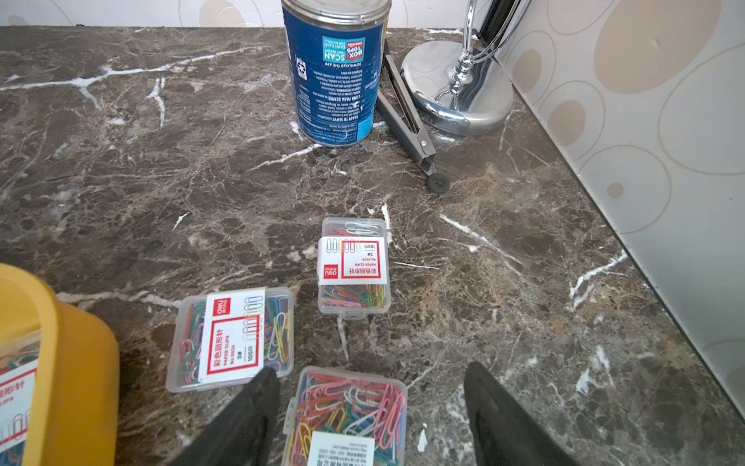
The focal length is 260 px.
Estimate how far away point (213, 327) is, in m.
0.161
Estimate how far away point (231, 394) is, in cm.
16.9
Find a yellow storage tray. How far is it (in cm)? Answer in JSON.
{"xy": [71, 435], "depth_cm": 11.3}
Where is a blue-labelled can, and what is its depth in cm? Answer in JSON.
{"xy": [335, 30], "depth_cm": 18.1}
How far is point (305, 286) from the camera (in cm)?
20.5
